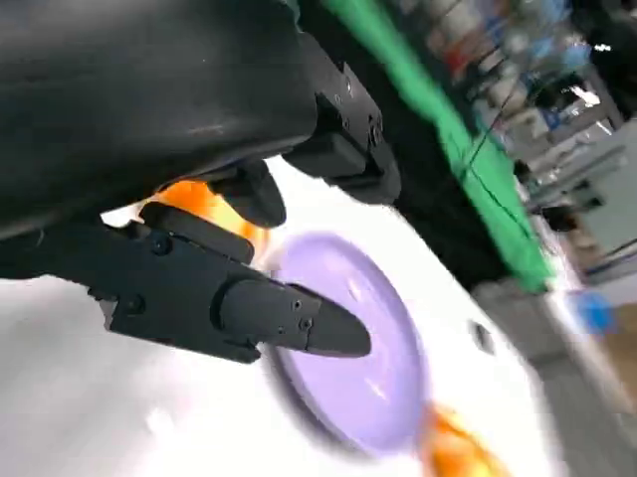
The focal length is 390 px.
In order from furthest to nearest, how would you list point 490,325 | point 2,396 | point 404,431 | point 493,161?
point 493,161 → point 490,325 → point 404,431 → point 2,396

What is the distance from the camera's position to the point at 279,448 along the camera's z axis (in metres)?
0.244

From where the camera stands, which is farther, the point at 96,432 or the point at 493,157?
the point at 493,157

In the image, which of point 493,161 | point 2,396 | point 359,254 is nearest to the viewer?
point 2,396

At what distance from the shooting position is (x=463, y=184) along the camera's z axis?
795mm

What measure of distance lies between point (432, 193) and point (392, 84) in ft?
0.746

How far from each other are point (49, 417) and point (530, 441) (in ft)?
1.887

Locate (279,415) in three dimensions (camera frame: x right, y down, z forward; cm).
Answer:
(-2.9, 11.7, 25.8)

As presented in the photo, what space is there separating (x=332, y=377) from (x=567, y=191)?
1.319m

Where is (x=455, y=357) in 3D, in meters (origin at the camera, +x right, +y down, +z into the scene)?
(0.167, 0.150, 0.496)

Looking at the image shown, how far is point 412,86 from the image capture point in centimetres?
77.2

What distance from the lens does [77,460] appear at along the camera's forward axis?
0.169 meters

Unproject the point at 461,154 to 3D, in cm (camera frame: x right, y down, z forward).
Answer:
(27.6, -17.3, 78.7)

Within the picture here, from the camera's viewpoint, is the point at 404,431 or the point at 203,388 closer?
the point at 203,388

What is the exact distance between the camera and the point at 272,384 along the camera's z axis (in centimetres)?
26.7

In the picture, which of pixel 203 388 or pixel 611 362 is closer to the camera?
pixel 203 388

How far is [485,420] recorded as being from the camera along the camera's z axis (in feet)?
1.524

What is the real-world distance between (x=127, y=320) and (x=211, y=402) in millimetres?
171

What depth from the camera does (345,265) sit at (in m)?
0.398

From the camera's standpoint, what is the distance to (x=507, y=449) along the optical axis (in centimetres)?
46.4

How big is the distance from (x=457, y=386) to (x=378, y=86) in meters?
0.538

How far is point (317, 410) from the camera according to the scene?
25.9cm

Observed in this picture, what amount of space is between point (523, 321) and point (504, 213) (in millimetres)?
299
